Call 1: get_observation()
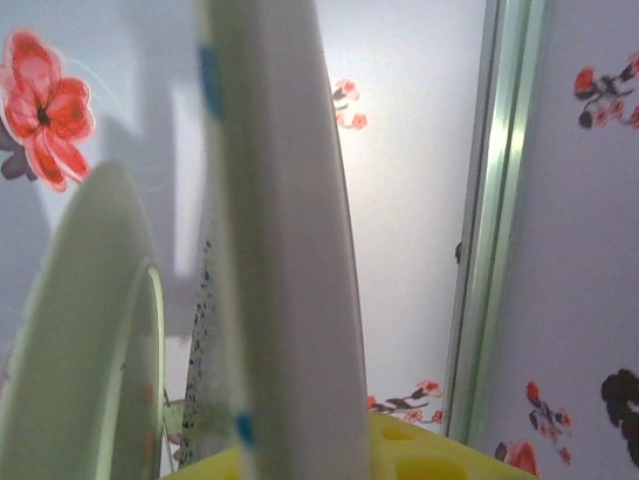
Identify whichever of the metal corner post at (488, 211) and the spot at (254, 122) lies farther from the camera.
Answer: The metal corner post at (488, 211)
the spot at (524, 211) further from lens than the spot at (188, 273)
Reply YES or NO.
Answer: NO
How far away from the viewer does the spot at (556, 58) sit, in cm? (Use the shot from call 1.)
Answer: About 32.1 cm
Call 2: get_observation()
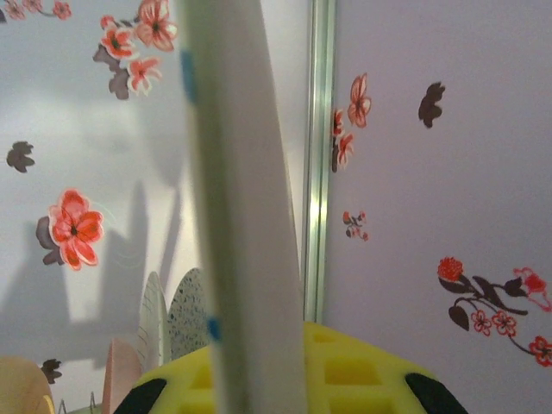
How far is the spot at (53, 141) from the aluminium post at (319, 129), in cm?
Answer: About 38.3 cm
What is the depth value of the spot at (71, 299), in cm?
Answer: About 50.4 cm
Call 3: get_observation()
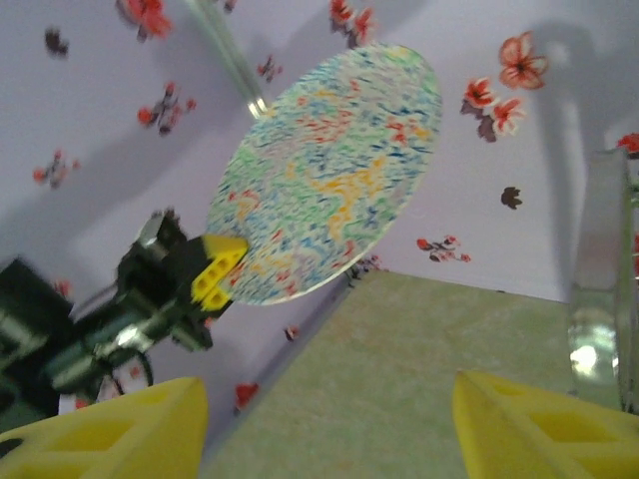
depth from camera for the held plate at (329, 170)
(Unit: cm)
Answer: About 31.7 cm
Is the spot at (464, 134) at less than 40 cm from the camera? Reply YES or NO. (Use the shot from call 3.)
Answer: NO
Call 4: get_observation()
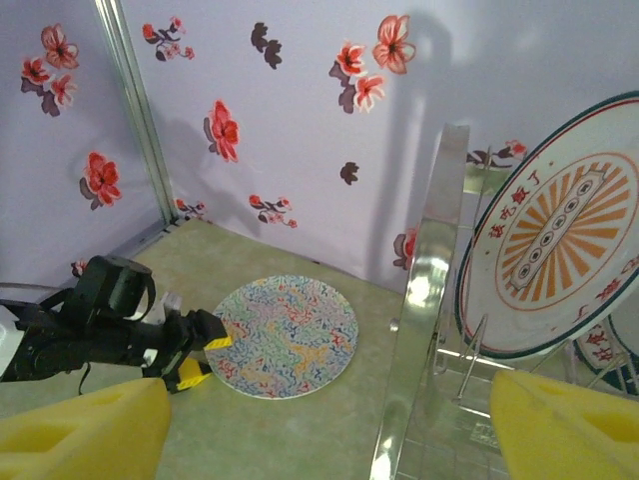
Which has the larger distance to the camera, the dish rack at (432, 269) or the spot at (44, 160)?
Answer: The spot at (44, 160)
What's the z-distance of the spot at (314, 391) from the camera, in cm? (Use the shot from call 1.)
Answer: About 6.0 cm
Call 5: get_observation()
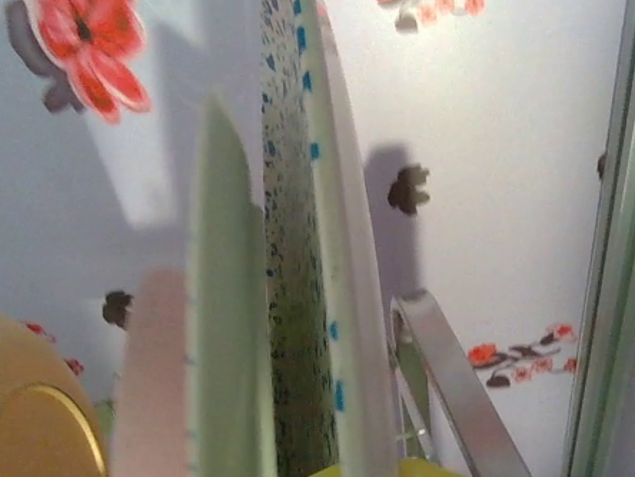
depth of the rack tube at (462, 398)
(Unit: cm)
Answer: About 24.0 cm
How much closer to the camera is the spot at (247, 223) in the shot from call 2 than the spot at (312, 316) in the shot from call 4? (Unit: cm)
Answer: 61.0 cm
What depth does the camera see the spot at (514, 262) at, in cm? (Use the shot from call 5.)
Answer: About 45.6 cm
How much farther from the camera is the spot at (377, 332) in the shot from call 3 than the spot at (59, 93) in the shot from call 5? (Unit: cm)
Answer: 41.0 cm
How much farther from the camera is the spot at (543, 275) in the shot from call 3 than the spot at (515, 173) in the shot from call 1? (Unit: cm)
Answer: 28.5 cm
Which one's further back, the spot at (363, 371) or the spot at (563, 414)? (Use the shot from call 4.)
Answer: The spot at (363, 371)
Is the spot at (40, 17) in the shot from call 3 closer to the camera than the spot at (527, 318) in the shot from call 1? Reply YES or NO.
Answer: NO
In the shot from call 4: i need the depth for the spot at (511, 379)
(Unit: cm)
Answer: About 8.4 cm
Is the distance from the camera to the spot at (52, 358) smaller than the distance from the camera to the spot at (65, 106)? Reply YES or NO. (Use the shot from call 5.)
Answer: YES
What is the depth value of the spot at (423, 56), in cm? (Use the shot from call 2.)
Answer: About 33.3 cm
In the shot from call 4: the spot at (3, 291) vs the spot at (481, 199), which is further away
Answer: The spot at (3, 291)
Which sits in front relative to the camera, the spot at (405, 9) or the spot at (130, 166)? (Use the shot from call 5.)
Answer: The spot at (405, 9)
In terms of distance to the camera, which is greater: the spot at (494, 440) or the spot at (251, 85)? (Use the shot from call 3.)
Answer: The spot at (251, 85)
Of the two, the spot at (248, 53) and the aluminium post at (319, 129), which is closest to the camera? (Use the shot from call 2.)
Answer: The spot at (248, 53)
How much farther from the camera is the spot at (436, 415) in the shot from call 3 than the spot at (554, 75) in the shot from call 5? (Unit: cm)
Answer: 23.8 cm
